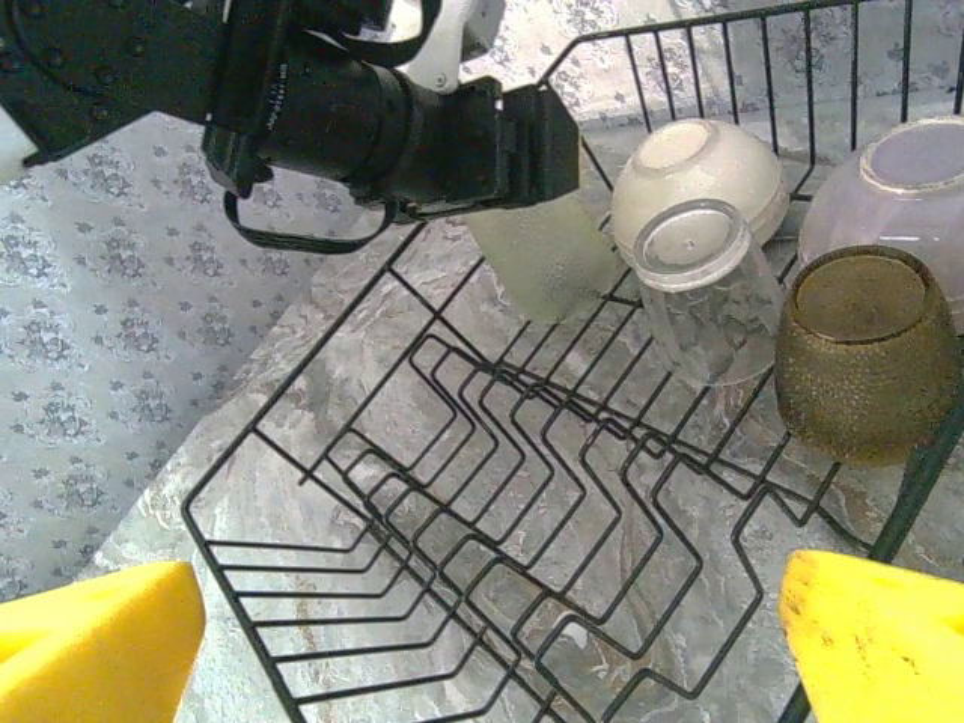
If I draw an arrow from the amber cup located at x=866, y=356 to the gripper, does it point right or left?
Left

On which side of the amber cup located at x=866, y=356, right or left as the camera sees it, should a brace go so it doesn't tip when the gripper pulls it sideways?
Left

